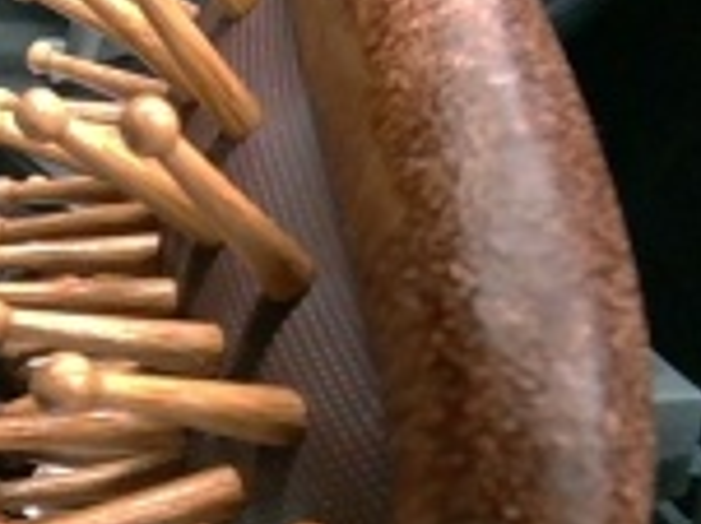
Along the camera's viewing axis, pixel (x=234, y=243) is 8.1 centimeters out.
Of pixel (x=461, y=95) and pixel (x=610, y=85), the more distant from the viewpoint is pixel (x=610, y=85).
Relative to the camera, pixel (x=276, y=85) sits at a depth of 9.0 centimeters.
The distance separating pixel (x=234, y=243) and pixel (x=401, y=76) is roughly 1.9 centimeters.
